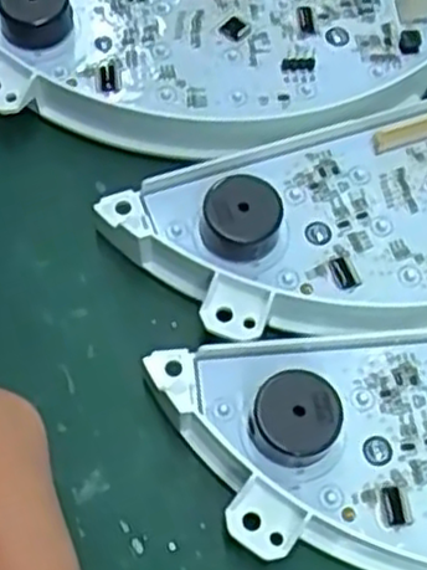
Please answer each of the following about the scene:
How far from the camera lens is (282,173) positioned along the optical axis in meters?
0.239

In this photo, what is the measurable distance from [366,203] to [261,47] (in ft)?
0.200

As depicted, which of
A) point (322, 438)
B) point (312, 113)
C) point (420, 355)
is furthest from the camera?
point (312, 113)

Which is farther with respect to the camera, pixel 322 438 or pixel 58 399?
pixel 58 399

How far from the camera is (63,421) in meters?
0.222

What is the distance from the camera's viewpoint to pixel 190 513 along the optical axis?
0.698ft

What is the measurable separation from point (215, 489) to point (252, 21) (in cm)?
14.4

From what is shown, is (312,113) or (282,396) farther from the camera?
(312,113)

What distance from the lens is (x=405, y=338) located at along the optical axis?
22.1cm

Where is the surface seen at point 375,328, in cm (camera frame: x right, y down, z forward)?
(4.2, 1.1, 22.1)

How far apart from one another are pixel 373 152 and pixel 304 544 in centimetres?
11.1

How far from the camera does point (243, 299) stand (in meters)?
0.221

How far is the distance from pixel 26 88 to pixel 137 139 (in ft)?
0.117

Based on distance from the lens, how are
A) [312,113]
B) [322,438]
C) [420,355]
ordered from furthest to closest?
[312,113]
[420,355]
[322,438]

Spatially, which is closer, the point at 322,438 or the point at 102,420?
the point at 322,438

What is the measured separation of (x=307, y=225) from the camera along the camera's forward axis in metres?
0.233

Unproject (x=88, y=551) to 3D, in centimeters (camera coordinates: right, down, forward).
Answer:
(-3.1, 6.6, 20.8)

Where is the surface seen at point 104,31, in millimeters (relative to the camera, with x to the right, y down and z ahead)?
(-34, -78, 256)

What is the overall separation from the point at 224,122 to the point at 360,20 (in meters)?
0.061

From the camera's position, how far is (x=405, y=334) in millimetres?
221

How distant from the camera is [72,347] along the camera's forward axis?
0.767ft

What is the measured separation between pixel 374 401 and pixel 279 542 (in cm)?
4.3

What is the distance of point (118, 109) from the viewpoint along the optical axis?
9.65 inches
